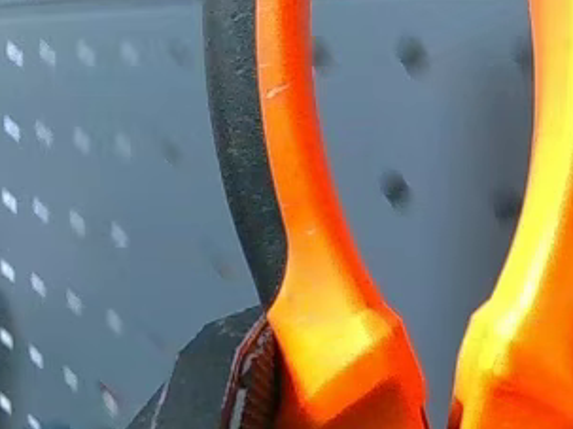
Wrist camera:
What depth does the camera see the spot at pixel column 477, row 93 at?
5.2 inches

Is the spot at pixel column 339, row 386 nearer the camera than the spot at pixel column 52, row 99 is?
Yes

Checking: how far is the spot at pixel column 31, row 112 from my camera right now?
10.2 inches

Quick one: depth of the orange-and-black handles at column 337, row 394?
3.1 inches

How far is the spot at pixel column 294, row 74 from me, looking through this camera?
3.2 inches

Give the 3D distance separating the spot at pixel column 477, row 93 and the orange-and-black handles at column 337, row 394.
2.9 inches

